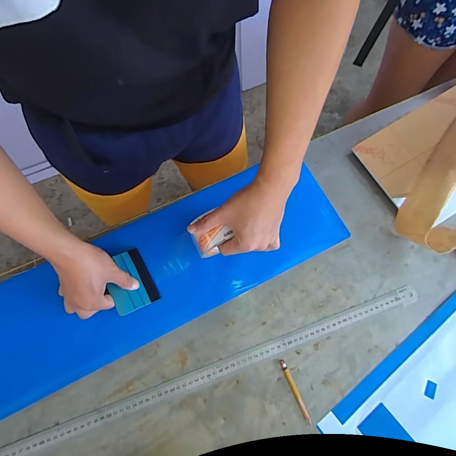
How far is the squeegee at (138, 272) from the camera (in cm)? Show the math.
Opposite edges: (115, 254), (141, 308)
Actual span parallel to the image plane ≈ 9.7 cm
Span in pixels = √((141 − 115)² + (308 − 254)²) = 60 px
Focal length ≈ 300 px
Distance = focal length × actual span / span in pixels = 300 × 9.7 / 60 = 48.5 cm
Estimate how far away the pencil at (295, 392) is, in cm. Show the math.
Opposite edges: (280, 359), (311, 425)
Actual span parallel to the image plane ≈ 11.3 cm
Span in pixels = √((311 − 280)² + (425 − 359)²) = 73 px
Distance = focal length × actual span / span in pixels = 300 × 11.3 / 73 = 46.4 cm
